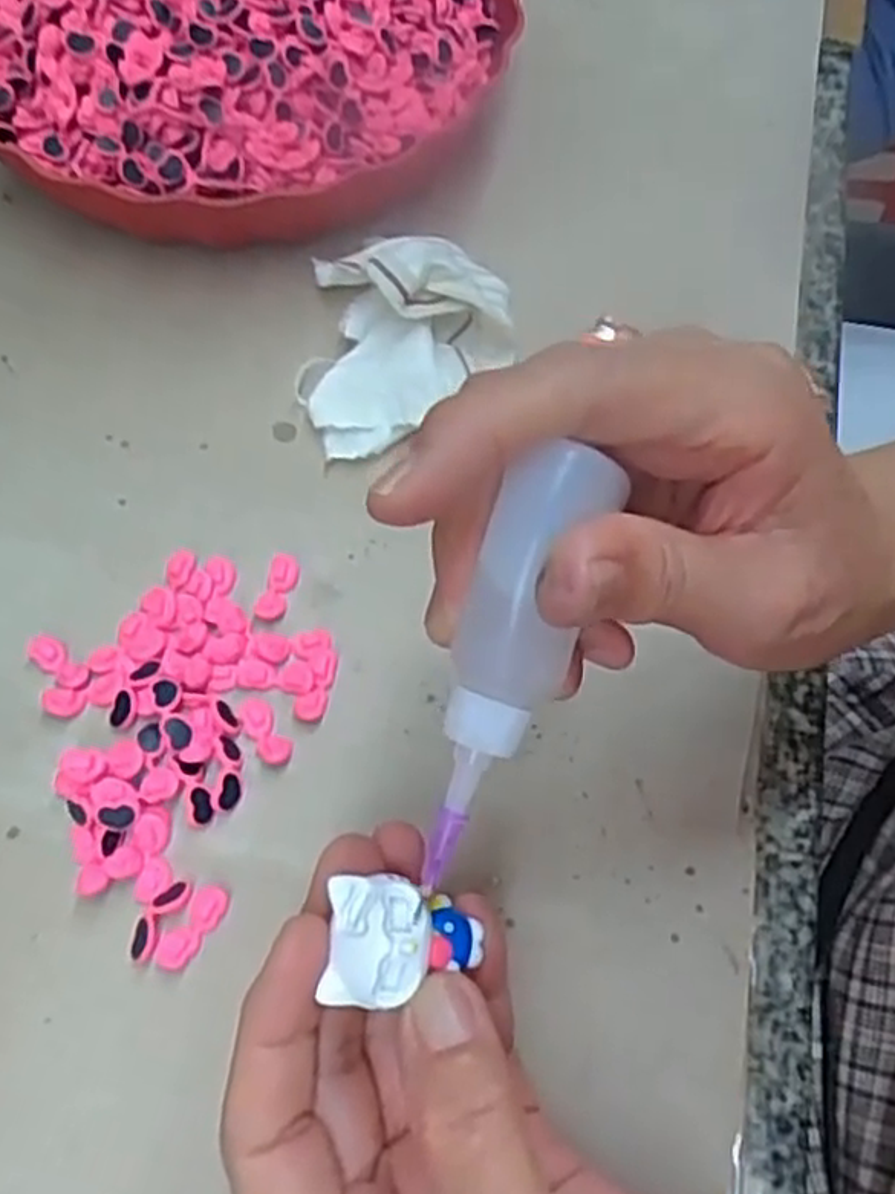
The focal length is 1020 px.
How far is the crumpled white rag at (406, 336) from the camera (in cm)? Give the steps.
Edges: (380, 239), (380, 456)
Physical span ≈ 7.9 cm
Span in pixels = 456 − 239 = 217 px
Depth = focal length × physical span / span in pixels = 1020 × 7.9 / 217 = 37.1 cm
